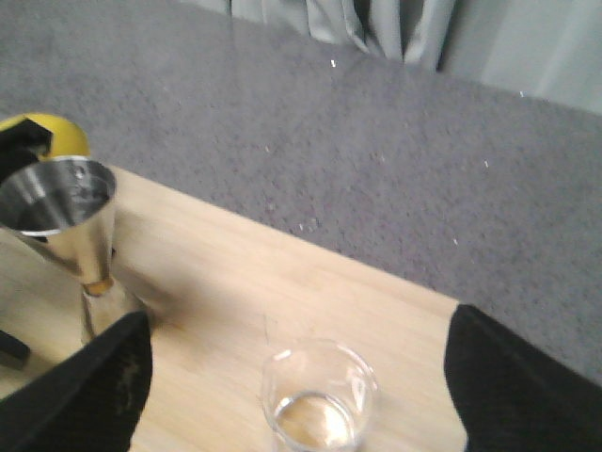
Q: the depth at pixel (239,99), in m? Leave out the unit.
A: 0.478
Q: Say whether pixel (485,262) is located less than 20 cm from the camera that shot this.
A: Nope.
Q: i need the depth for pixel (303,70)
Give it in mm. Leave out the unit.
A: 526
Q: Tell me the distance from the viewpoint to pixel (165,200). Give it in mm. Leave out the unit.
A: 346
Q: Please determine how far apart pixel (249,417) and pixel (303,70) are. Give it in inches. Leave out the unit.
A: 15.5
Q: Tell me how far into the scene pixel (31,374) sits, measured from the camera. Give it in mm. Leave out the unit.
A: 252
